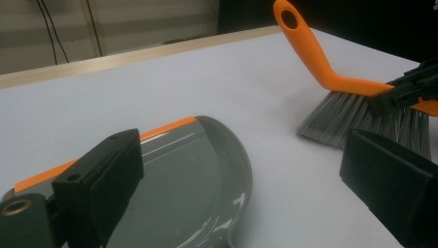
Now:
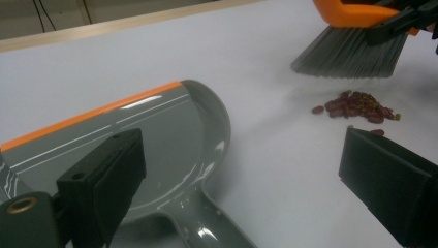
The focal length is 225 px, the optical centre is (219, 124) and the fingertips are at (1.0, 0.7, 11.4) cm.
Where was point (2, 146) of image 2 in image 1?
[17, 185]
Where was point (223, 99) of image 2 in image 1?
[242, 141]
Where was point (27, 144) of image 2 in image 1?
[41, 184]
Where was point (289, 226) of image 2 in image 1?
out of view
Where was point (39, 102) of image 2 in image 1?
[54, 138]
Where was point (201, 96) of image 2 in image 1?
[218, 135]
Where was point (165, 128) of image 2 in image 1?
[181, 168]
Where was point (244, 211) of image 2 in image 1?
out of view
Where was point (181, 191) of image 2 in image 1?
[202, 239]
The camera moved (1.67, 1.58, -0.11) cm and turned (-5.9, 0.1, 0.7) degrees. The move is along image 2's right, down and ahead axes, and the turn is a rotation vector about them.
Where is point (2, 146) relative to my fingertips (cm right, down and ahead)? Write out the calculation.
Match in image 1: (17, 185)
Lens distortion: small
Without the rotation = (17, 185) rotated by (5.9, -0.1, -0.7) degrees = (21, 163)
Disparity in x = 21 - 2 = 19 px
Pixels from centre = 21 - 219 = -198 px
Depth = (focal length * move right - pixels from centre * move ahead) / disparity = (225 * 1.67 - (-198) * (-0.11)) / 19 = (375.75 - 21.78) / 19 = 353.97 / 19 = 18.6 cm
Right of the camera: about -18.1 cm
Down from the camera: about 1.8 cm
From the fingertips = (right, down, depth) - fingertips = (-18.1, 1.8, 18.6) - (1.0, 0.7, 11.4) = (-19.1, 1.1, 7.2) cm
Between the fingers? no
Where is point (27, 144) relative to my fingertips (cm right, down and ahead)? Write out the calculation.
Match in image 1: (41, 184)
Lens distortion: small
Without the rotation = (41, 184) rotated by (5.9, -0.1, -0.7) degrees = (45, 162)
Disparity in x = 45 - 27 = 18 px
Pixels from centre = 45 - 219 = -174 px
Depth = (focal length * move right - pixels from centre * move ahead) / disparity = (225 * 1.67 - (-174) * (-0.11)) / 18 = (375.75 - 19.14) / 18 = 356.61 / 18 = 19.8 cm
Right of the camera: about -17.1 cm
Down from the camera: about 1.8 cm
From the fingertips = (right, down, depth) - fingertips = (-17.1, 1.8, 19.8) - (1.0, 0.7, 11.4) = (-18.1, 1.1, 8.4) cm
Between the fingers? no
